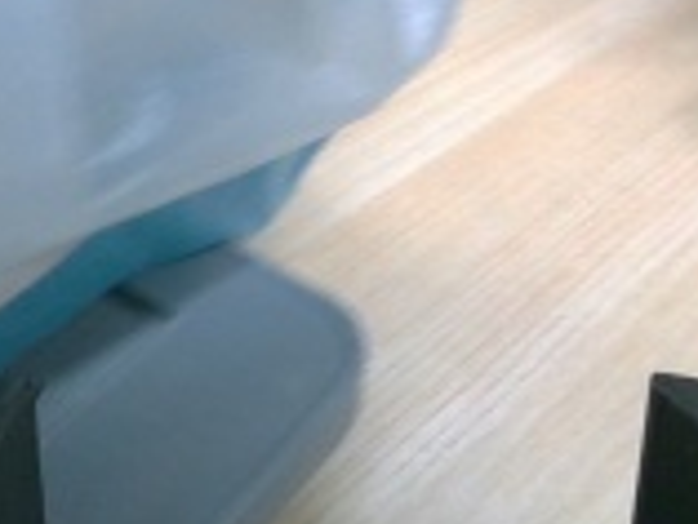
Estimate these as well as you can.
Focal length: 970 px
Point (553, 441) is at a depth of 16.6 centimeters.
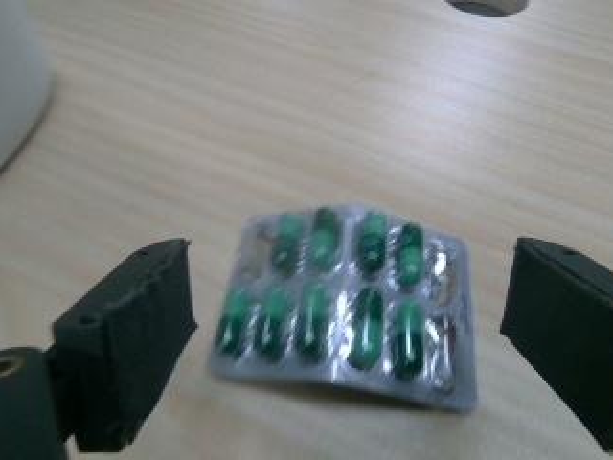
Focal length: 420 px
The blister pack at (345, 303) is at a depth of 11.9 centimeters.
